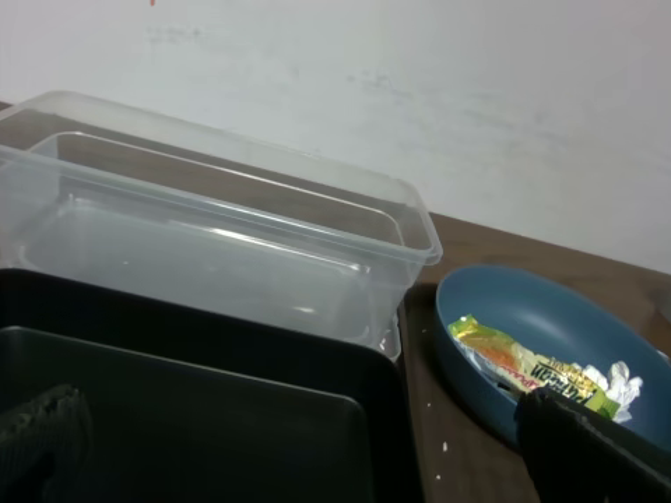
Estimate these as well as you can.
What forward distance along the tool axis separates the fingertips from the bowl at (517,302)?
about 29.5 centimeters
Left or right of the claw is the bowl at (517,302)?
right
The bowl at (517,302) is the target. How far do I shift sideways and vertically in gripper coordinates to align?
20.5 centimeters right / 16.0 centimeters down
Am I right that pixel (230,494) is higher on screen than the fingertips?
no
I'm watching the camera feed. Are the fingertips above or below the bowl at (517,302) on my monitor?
below
